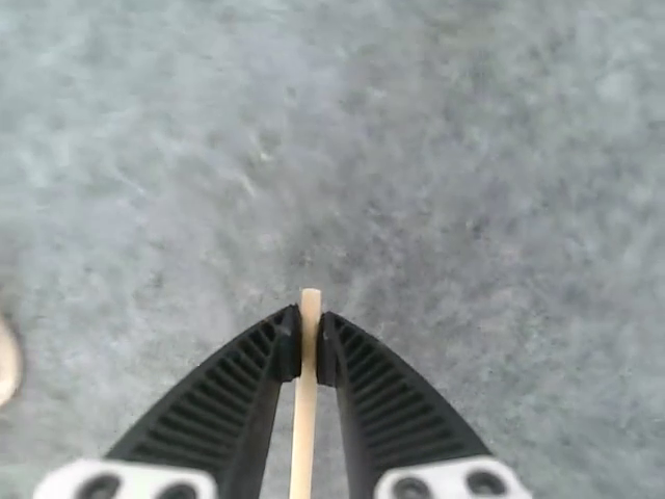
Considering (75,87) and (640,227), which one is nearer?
(640,227)

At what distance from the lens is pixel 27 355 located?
0.189 m

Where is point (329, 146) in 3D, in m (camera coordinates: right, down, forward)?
(0.001, -0.032, 0.152)

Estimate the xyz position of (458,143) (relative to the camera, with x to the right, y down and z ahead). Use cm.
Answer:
(3.9, -3.0, 14.1)

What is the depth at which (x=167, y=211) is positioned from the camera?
16.9 cm

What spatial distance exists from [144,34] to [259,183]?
69 millimetres

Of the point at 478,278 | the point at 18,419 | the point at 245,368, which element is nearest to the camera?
the point at 245,368

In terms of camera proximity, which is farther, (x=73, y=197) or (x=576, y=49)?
(x=73, y=197)

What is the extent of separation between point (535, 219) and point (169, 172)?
0.400 ft

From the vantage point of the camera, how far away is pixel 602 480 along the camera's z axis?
0.134m

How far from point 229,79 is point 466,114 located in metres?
0.079

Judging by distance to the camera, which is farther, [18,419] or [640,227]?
[18,419]

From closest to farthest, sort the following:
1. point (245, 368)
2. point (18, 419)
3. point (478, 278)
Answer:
point (245, 368) → point (478, 278) → point (18, 419)

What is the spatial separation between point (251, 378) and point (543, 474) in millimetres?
95

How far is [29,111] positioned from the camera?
0.184 metres

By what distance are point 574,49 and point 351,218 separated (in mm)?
79

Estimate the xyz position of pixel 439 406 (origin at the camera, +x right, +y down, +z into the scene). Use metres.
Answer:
(0.022, 0.032, 0.094)

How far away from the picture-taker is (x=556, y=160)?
0.135 metres

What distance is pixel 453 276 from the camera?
14.4cm

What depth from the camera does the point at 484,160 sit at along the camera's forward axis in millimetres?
139

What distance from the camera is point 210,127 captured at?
0.164 m

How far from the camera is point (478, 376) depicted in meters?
0.143
